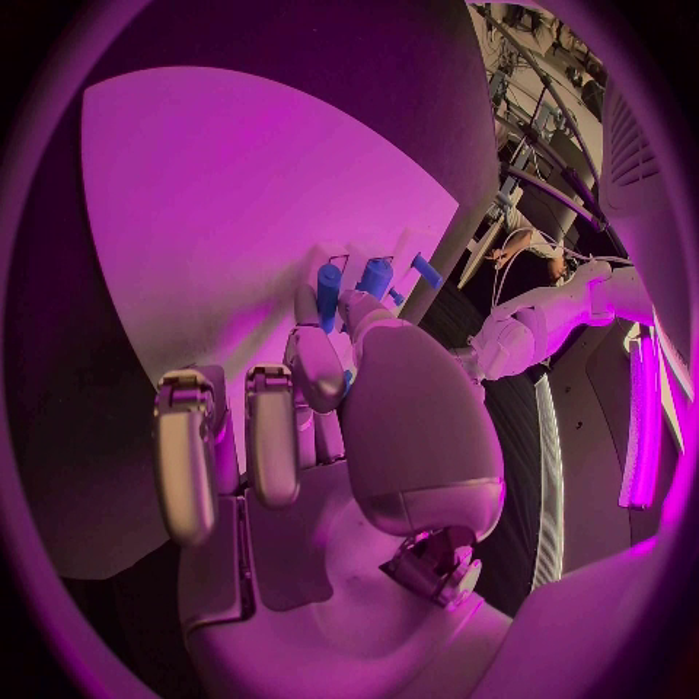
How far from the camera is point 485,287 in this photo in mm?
1926

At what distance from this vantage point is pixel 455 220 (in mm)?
296

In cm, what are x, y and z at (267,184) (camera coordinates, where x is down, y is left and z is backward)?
(-5.9, 3.5, -7.3)

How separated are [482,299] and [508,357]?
7.352 ft

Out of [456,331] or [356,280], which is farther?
[456,331]

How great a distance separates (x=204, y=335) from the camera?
3.67 inches

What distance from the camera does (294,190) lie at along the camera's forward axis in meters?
0.084

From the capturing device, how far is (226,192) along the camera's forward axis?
62 millimetres

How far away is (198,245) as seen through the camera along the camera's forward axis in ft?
0.215

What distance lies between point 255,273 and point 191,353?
0.052 m

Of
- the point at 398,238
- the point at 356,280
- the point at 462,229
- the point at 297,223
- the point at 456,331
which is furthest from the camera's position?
the point at 456,331

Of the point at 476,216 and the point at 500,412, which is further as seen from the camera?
the point at 500,412

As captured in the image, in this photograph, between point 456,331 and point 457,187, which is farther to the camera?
point 456,331

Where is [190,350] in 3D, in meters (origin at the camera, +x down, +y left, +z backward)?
(0.001, 0.086, -0.090)

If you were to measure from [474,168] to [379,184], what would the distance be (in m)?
0.236

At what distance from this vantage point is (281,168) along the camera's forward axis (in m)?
0.072

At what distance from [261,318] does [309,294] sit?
34mm

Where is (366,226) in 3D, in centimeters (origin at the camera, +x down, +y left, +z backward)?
(-7.5, -1.7, -14.0)

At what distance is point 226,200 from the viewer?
2.51 inches

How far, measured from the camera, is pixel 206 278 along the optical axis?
0.252 feet

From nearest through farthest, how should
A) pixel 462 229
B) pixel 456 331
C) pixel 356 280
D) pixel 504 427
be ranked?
pixel 356 280 → pixel 462 229 → pixel 504 427 → pixel 456 331

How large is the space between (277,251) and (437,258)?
14.14 inches
